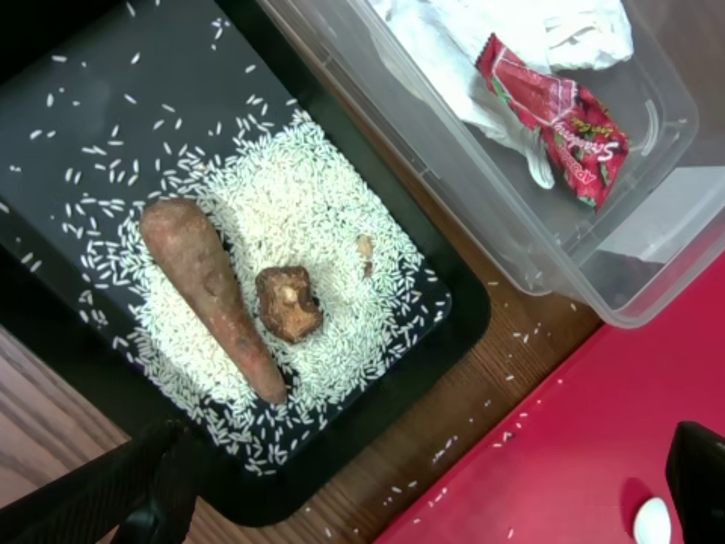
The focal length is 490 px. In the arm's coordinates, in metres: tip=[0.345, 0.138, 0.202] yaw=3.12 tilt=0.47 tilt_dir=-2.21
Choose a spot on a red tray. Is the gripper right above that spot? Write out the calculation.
Red tray: at (724, 367)
Spot straight below the gripper: (334, 302)
Offset right in the image ~ 0.309 m
Offset up in the image ~ -0.061 m
Image right, in the arm's axes = (cos(yaw), sin(yaw)) = (cos(3.12), sin(3.12)) = (-1.000, 0.022)
Image up, in the arm's axes = (-sin(yaw), cos(yaw)) = (-0.022, -1.000)
Move = offset right * image right + offset up * image up = 0.309 * (-1.000, 0.022) + (-0.061) * (-0.022, -1.000) = (-0.308, 0.068) m
Target = tip + move = (0.345, 0.138) + (-0.308, 0.068) = (0.037, 0.206) m
Length of the move = sqrt((-0.308)**2 + 0.068**2) = 0.315 m
Lined up (within 0.02 m)? 0.315 >= 0.02, so no
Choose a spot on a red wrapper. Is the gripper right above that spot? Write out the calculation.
Red wrapper: at (556, 108)
Spot straight below the gripper: (334, 302)
Offset right in the image ~ 0.131 m
Offset up in the image ~ 0.120 m
Image right, in the arm's axes = (cos(yaw), sin(yaw)) = (cos(3.12), sin(3.12)) = (-1.000, 0.022)
Image up, in the arm's axes = (-sin(yaw), cos(yaw)) = (-0.022, -1.000)
Move = offset right * image right + offset up * image up = 0.131 * (-1.000, 0.022) + 0.120 * (-0.022, -1.000) = (-0.134, -0.117) m
Target = tip + move = (0.345, 0.138) + (-0.134, -0.117) = (0.211, 0.021) m
Length of the move = sqrt((-0.134)**2 + (-0.117)**2) = 0.178 m
Lined up (within 0.02 m)? 0.178 >= 0.02, so no
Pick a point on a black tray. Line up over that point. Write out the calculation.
Black tray: at (8, 35)
Spot straight below the gripper: (334, 302)
Offset right in the image ~ -0.148 m
Offset up in the image ~ 0.129 m
Image right, in the arm's axes = (cos(yaw), sin(yaw)) = (cos(3.12), sin(3.12)) = (-1.000, 0.022)
Image up, in the arm's axes = (-sin(yaw), cos(yaw)) = (-0.022, -1.000)
Move = offset right * image right + offset up * image up = -0.148 * (-1.000, 0.022) + 0.129 * (-0.022, -1.000) = (0.145, -0.132) m
Target = tip + move = (0.345, 0.138) + (0.145, -0.132) = (0.490, 0.006) m
Length of the move = sqrt(0.145**2 + (-0.132)**2) = 0.196 m
Lined up already (within 0.02 m)? 0.196 >= 0.02, so no
